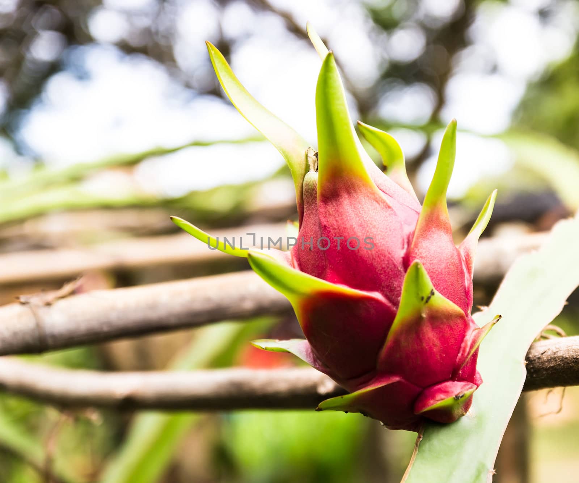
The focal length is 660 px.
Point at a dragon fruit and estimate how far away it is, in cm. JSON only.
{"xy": [369, 265], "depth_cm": 25.1}
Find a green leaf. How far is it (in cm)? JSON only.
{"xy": [264, 123], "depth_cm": 27.0}
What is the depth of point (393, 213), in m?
0.262
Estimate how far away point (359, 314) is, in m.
0.248
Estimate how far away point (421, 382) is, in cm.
25.3
